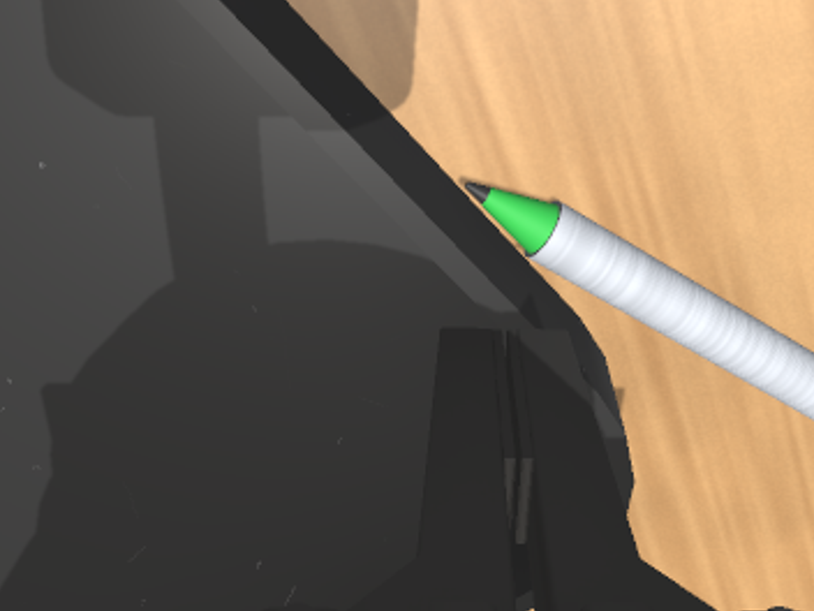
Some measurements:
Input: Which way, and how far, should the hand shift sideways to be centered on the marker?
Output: Right 36 mm.
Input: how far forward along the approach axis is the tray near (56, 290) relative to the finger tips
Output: 28 mm.
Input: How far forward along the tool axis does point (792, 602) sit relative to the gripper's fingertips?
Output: 34 mm.
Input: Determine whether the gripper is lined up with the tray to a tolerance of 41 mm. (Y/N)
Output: N.
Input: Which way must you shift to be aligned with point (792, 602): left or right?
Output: Right.
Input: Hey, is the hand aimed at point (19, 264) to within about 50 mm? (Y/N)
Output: N.
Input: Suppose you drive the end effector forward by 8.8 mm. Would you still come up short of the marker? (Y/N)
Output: Y.
